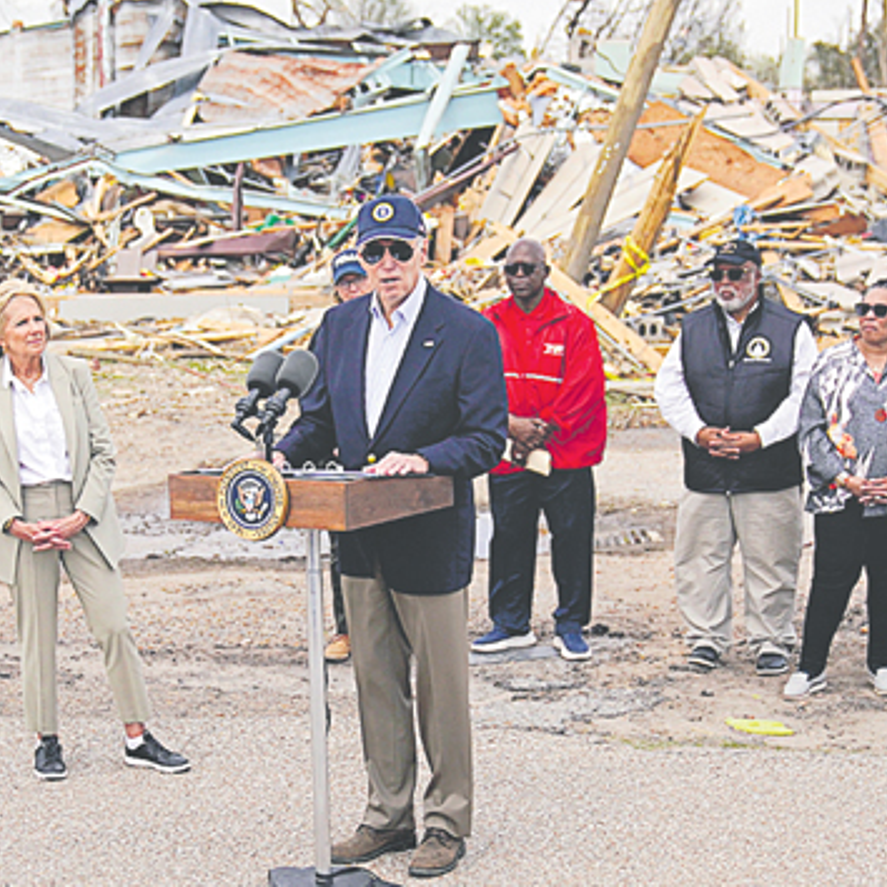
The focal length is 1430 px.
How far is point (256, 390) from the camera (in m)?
4.156
